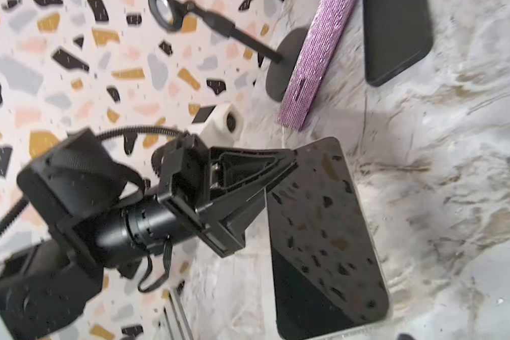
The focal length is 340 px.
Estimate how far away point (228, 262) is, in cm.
52.6
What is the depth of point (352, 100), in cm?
38.2
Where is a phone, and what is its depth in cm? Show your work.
Pixel: (324, 237)
Endpoints: (290, 175), (339, 333)
Size in the image = sqrt((339 - 290)^2 + (333 - 175)^2) = 165 px
Physical size ≈ 11.5 cm
Depth = focal length * physical size / size in the image = 340 * 11.5 / 165 = 23.7 cm
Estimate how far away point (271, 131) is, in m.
0.534
